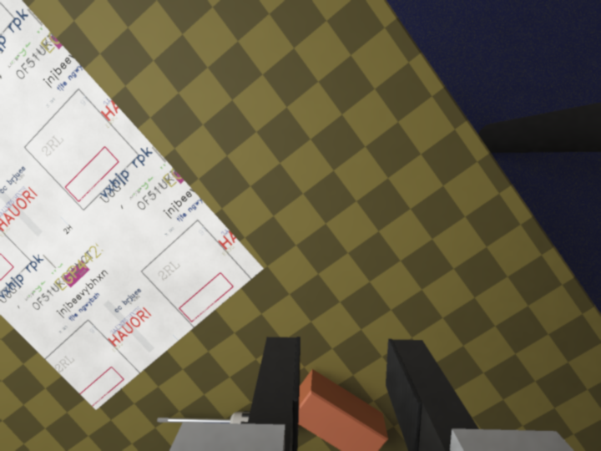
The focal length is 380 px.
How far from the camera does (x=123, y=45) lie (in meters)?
0.29

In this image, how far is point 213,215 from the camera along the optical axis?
1.009ft

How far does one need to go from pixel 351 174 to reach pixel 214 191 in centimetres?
10.9

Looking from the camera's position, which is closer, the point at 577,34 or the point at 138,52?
the point at 138,52

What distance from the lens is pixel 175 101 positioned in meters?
0.29

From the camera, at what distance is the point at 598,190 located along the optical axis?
3.864 feet

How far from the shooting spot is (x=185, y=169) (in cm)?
30.3

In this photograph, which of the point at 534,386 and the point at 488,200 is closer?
the point at 488,200

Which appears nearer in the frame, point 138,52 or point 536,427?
point 138,52

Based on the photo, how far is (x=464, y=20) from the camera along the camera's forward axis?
111.9 centimetres

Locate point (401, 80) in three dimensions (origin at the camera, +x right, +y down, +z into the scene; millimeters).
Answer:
(74, -106, 279)

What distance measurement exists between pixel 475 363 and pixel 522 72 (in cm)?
112.4

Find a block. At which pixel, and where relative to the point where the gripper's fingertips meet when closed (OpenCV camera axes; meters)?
[340,416], offset (0.018, 0.107, 0.181)

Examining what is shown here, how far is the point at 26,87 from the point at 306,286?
10.76 inches

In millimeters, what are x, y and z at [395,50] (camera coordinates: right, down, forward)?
(69, -127, 275)

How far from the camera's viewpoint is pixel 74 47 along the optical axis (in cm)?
29.2

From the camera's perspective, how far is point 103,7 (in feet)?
0.93

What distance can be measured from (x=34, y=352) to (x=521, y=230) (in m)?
0.43
